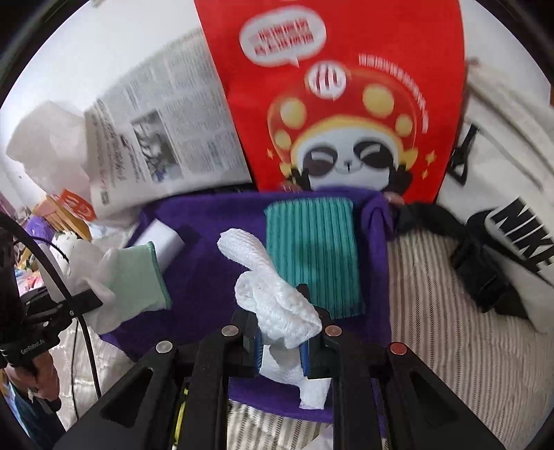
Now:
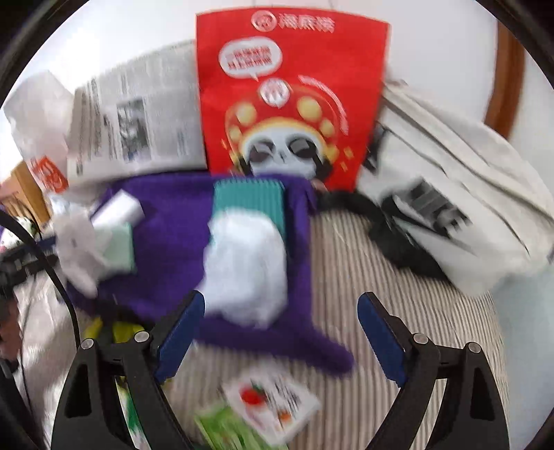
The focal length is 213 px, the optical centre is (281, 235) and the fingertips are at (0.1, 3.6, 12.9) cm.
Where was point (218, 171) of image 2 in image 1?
[268, 187]
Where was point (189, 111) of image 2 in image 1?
[216, 116]
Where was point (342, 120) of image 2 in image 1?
[422, 113]
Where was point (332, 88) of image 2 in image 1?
[405, 70]
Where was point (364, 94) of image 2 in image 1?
[444, 79]
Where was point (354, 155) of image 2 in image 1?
[437, 159]
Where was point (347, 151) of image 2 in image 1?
[427, 154]
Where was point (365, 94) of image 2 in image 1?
[447, 79]
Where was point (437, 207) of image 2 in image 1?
[529, 232]
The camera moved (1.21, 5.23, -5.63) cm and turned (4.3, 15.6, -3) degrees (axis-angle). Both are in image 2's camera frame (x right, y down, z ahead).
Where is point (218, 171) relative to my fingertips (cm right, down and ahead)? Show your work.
Same point in image 1: (268, 187)
Lens distortion: too large to triangulate
Estimated depth ≈ 30.4 cm
Right of the camera ≈ -9.5 cm
Down from the camera ≈ -9.7 cm
Offset = (right, down, depth) - fingertips = (-9.5, -9.7, 30.4) - (0.1, 3.6, 12.9) = (-9.6, -13.3, 17.5) cm
Between the fingers? no
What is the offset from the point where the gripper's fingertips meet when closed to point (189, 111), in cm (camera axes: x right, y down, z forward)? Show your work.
Same point in image 1: (216, 116)
Lens distortion: too large to triangulate
Estimated depth ≈ 23.7 cm
Right of the camera ≈ -12.7 cm
Down from the camera ≈ -17.0 cm
Offset = (right, down, depth) - fingertips = (-12.7, -17.0, 23.7) - (0.1, 3.6, 12.9) = (-12.8, -20.6, 10.8) cm
Between the fingers? no
